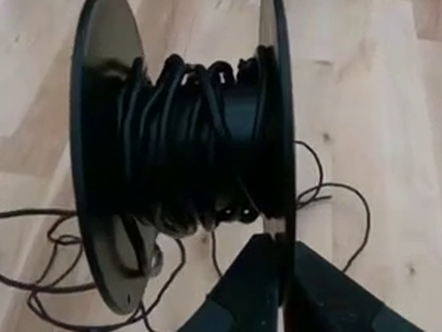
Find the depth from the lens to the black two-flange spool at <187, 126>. About 111mm
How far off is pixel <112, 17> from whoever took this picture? About 121mm
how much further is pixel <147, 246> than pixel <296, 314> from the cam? About 36mm
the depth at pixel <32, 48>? About 481mm
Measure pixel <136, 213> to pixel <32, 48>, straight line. About 420mm
